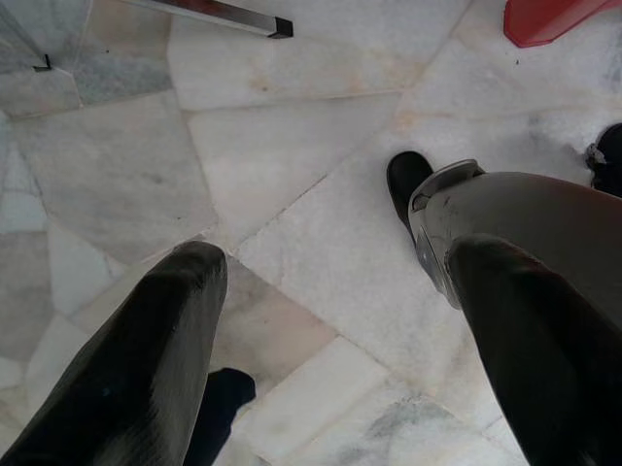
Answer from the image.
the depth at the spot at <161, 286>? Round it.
7 cm

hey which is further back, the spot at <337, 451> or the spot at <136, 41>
the spot at <337, 451>

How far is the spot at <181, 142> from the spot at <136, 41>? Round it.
16 cm

